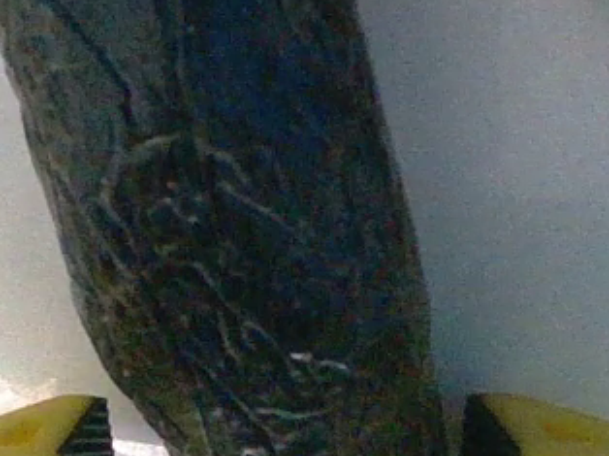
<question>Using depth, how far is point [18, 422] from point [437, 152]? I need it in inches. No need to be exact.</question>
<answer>The real-world distance between point [18, 422] and point [437, 152] is approximately 2 inches.</answer>
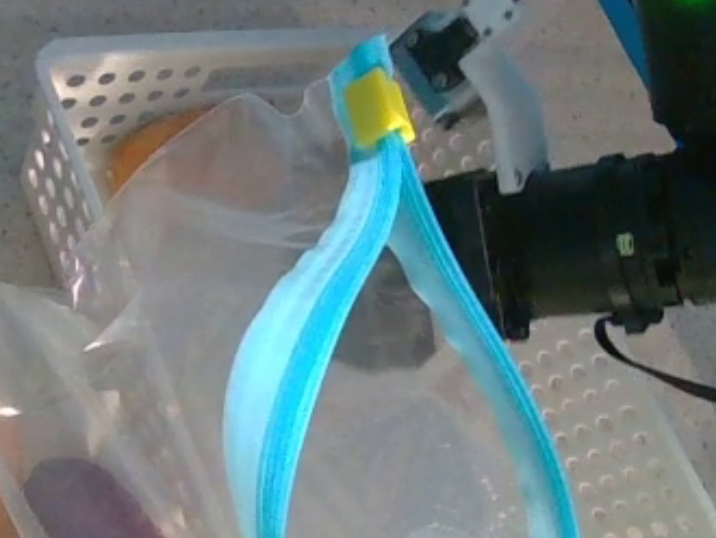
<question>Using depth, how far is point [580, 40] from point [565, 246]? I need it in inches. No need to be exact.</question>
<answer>The real-world distance between point [580, 40] and point [565, 246] is approximately 19 inches.</answer>
